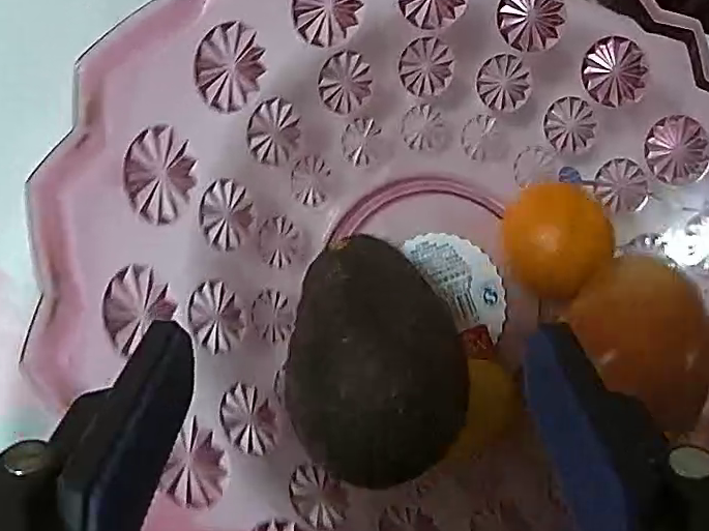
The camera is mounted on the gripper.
### Which half of the photo would you search to find the blurred yellow-red apple, left or right?
Options: left | right
right

### Does hugging the right side of the frame give less or more clearance from the small orange at [557, 237] than hugging the left side?
Options: more | less
less

### With image x growing to the right, if the target is the dark avocado and the gripper is at the blurred yellow-red apple, is the error (target x minus gripper x) negative or positive?
Options: negative | positive
negative

### If the photo were flipped upside down, which of the small orange at [557, 237] or the blurred yellow-red apple would end up nearer the bottom edge?
Options: the small orange | the blurred yellow-red apple
the small orange

### In the camera's view, should the gripper head right or left to get from the dark avocado to the small orange at [557, 237]?
Options: left | right
right

